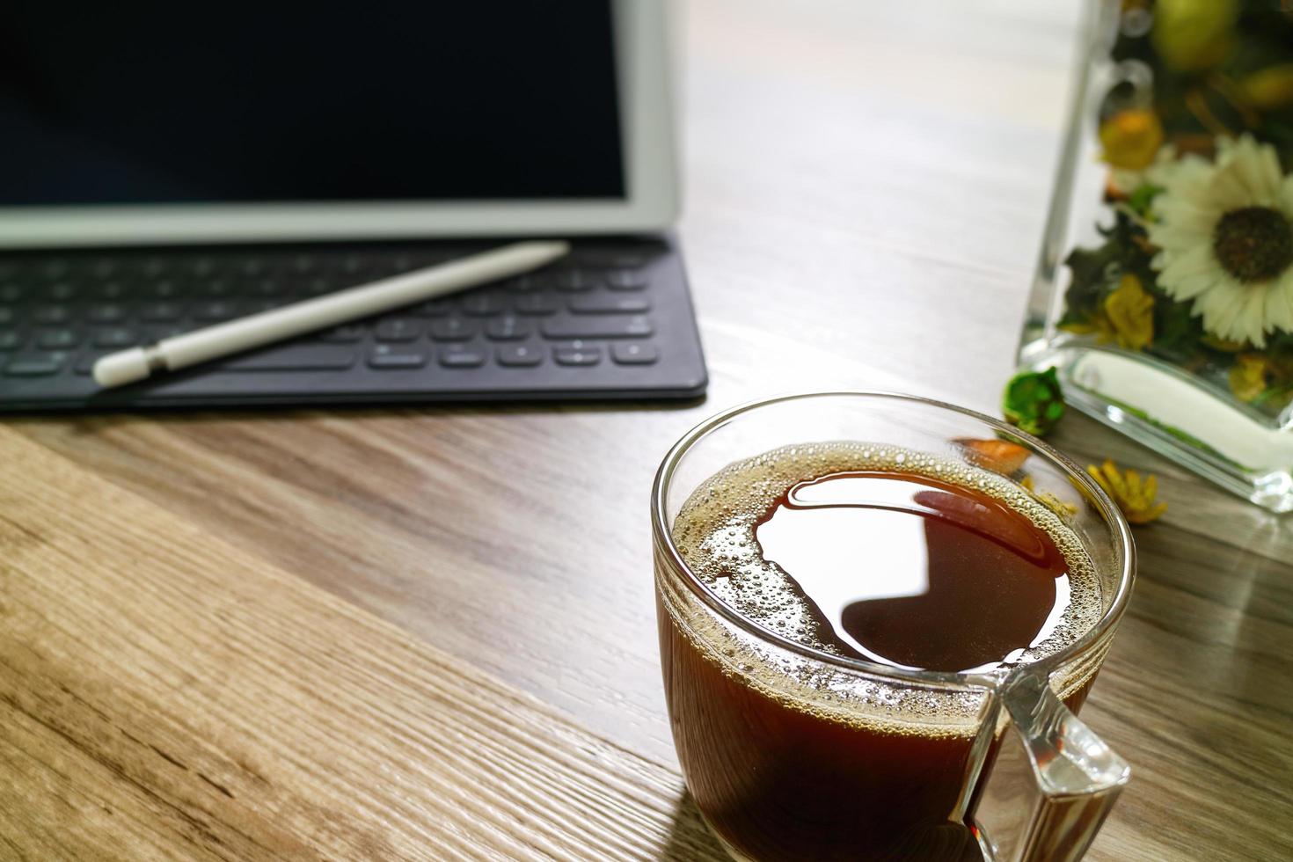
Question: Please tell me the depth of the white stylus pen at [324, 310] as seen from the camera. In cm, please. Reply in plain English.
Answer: The range from the camera to the white stylus pen at [324, 310] is 55.8 centimeters.

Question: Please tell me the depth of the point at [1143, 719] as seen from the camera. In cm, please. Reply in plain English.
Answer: The range from the camera to the point at [1143, 719] is 42.1 centimeters.

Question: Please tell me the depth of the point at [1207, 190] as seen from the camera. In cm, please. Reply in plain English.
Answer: The range from the camera to the point at [1207, 190] is 46.9 centimeters.

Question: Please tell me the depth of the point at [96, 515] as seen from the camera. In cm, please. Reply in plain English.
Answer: The range from the camera to the point at [96, 515] is 47.7 centimeters.

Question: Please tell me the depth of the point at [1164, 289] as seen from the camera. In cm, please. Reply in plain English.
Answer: The range from the camera to the point at [1164, 289] is 48.3 centimeters.

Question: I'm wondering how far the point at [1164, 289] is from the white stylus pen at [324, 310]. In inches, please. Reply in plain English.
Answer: From the white stylus pen at [324, 310] to the point at [1164, 289] it is 10.3 inches.

